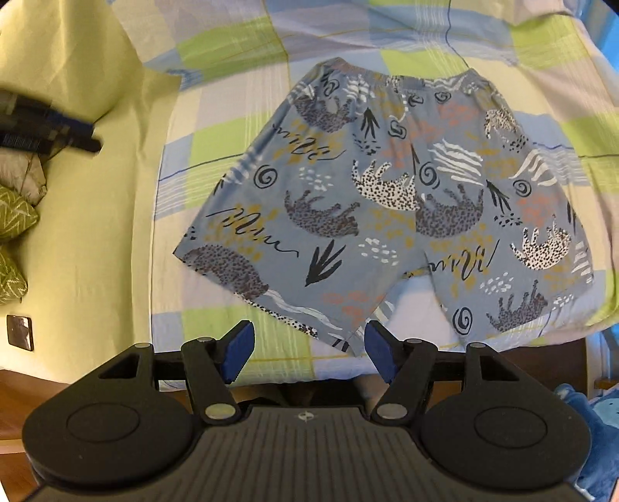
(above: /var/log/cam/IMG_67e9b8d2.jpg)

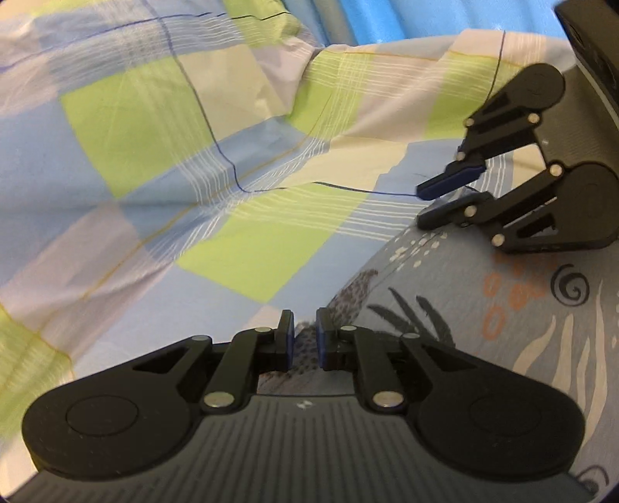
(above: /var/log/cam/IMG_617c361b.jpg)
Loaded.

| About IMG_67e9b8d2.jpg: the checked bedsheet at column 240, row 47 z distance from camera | 15.4in |
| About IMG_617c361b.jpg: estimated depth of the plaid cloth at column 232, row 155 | 15.5in |
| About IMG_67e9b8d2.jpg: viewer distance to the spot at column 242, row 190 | 14.6in |
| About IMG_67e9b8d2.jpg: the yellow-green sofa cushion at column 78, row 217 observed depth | 18.0in |
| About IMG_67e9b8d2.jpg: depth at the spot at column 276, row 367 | 13.3in |
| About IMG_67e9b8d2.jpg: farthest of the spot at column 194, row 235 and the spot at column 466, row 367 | The spot at column 194, row 235 |
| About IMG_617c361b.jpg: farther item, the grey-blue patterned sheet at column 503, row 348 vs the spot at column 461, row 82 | The spot at column 461, row 82 |
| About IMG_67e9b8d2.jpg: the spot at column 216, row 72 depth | 17.5in |
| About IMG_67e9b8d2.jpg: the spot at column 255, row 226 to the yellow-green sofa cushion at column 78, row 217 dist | 16.5in |
